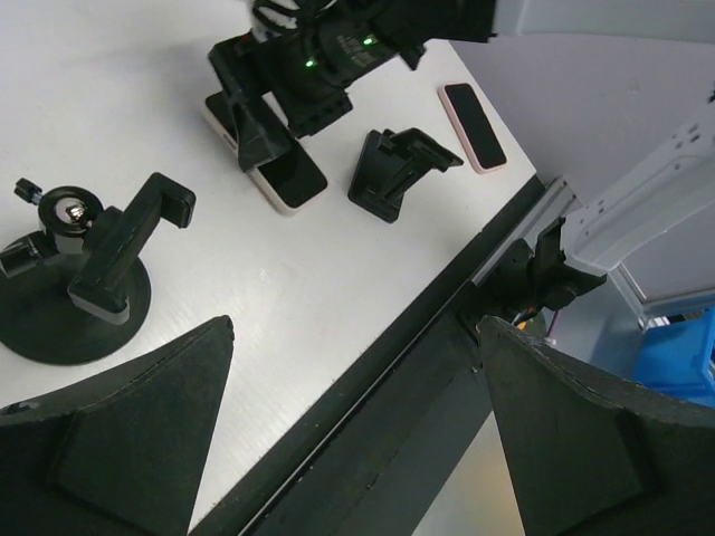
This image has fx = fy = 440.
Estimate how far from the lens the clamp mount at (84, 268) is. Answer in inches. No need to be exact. 8
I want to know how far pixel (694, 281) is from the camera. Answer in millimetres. 750
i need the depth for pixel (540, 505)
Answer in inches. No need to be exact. 4
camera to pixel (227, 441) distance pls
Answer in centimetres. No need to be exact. 38
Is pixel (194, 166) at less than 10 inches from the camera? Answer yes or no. no
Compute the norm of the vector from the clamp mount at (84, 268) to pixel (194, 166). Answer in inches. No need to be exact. 10
